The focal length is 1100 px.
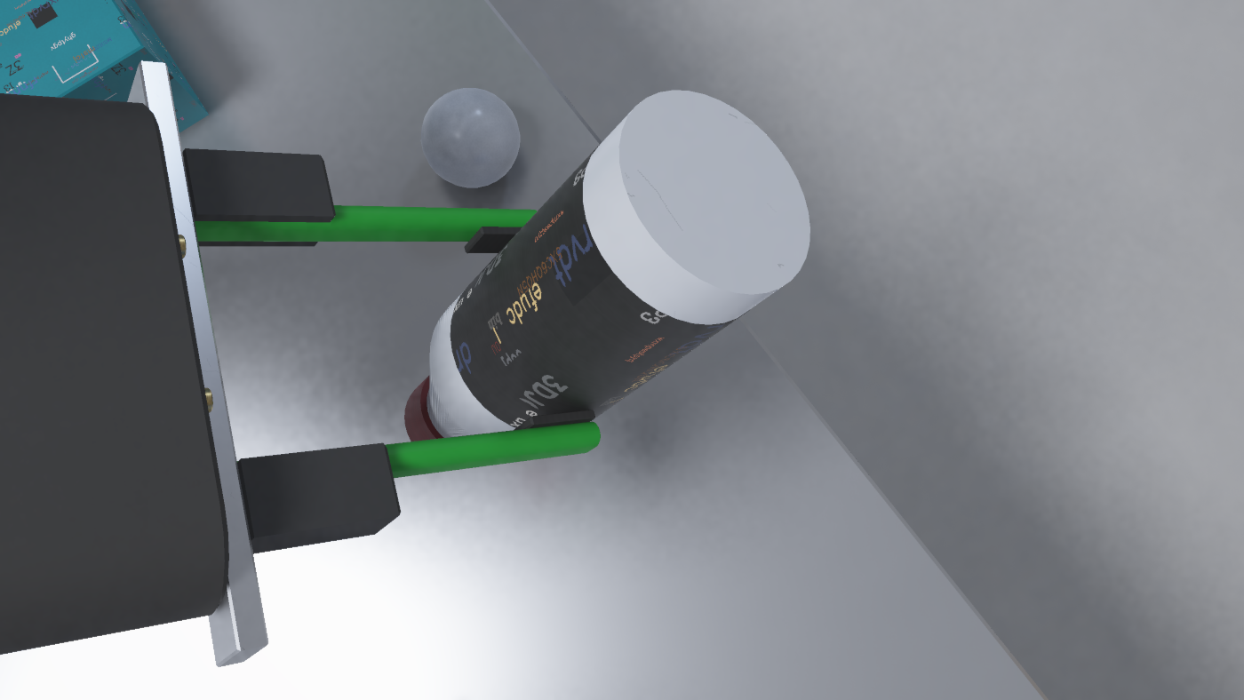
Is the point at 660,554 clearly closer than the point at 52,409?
No

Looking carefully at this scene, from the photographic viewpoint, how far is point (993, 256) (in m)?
1.134

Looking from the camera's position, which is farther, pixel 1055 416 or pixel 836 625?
pixel 1055 416

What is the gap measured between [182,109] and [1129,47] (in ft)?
3.379

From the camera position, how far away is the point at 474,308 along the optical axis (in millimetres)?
273

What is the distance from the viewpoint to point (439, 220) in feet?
0.899

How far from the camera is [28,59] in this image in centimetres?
43.7

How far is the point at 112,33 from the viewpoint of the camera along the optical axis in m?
0.438

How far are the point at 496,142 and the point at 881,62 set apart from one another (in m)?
0.814

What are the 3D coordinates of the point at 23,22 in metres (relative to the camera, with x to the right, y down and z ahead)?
(-0.239, -0.131, 0.440)

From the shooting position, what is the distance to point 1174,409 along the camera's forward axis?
1.103 metres

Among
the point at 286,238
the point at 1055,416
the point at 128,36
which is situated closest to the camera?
the point at 286,238

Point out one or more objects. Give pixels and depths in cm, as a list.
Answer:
- bottle (618,271): 22.6 cm

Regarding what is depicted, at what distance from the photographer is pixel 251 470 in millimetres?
222

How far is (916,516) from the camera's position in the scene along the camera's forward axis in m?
1.086

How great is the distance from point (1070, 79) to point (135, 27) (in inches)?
39.31

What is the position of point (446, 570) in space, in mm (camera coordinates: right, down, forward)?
(-74, 94, 467)

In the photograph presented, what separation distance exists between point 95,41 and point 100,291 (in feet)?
0.907
